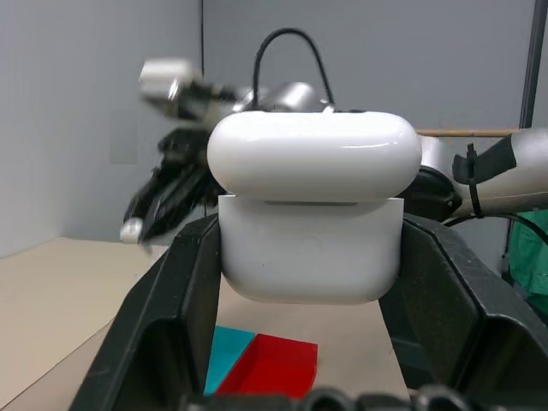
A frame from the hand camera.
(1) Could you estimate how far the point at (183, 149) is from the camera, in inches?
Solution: 9.2 inches
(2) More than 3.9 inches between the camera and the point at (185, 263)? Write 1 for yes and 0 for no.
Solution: 0
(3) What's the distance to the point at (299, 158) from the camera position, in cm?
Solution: 7.7 centimetres
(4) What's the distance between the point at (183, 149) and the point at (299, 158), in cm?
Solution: 17.5 centimetres
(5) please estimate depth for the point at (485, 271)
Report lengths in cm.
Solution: 6.5 centimetres
